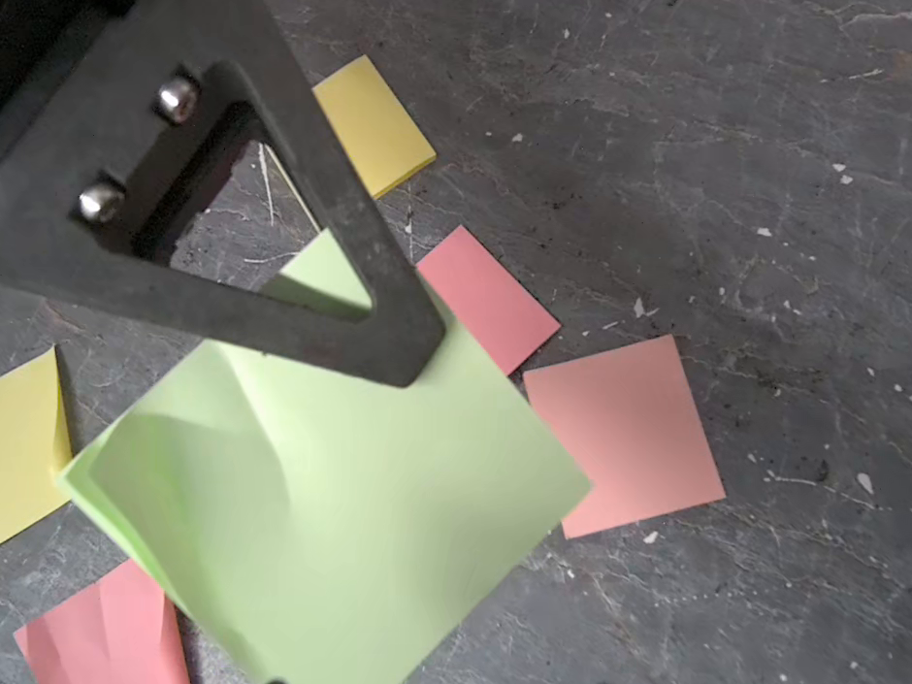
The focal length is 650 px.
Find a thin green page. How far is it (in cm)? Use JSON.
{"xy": [329, 506], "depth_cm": 13.2}
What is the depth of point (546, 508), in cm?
13.9
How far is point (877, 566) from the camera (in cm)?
29.6
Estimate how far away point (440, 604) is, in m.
0.14
